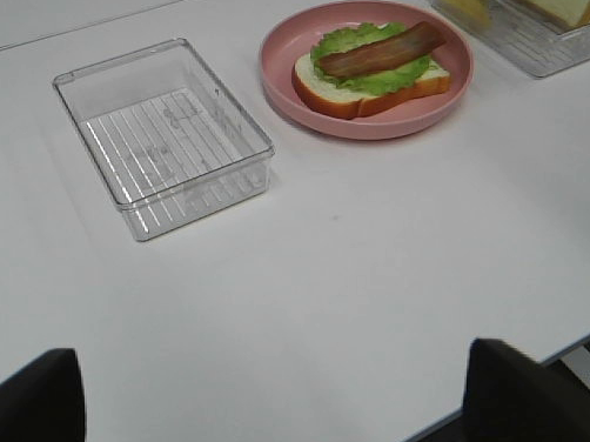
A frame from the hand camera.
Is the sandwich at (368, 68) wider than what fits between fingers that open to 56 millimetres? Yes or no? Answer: yes
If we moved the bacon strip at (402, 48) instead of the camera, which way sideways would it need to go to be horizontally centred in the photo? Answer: left
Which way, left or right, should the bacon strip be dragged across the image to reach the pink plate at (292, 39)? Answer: left
